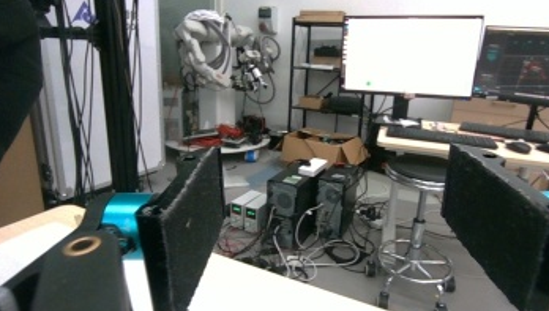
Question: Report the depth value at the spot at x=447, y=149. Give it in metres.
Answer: That's 1.318 metres.

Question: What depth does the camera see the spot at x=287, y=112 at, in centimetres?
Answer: It's 363.7 centimetres away.

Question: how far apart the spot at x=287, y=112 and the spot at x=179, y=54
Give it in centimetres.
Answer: About 120.6 centimetres.

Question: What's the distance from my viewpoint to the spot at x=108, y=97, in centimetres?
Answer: 141.7 centimetres from the camera.

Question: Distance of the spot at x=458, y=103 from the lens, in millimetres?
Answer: 2248 millimetres.

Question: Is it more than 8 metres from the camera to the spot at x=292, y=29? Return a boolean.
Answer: False

